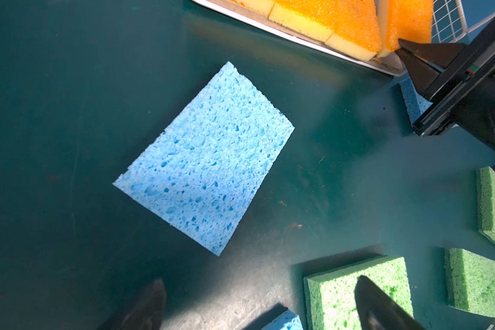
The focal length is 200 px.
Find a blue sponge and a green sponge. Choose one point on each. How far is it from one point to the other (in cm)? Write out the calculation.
Blue sponge: pixel (196, 176), depth: about 13.2 cm
Green sponge: pixel (475, 274), depth: about 26.1 cm
Difference in the image plane: about 35.2 cm
Depth difference = 26.1 - 13.2 = 12.9 cm
Total distance = sqrt(difference in the image plane^2 + depth difference^2) = sqrt(35.2^2 + 12.9^2) = 37.5 cm
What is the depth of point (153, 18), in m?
0.153
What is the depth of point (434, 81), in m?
0.180
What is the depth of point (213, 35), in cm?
17.3
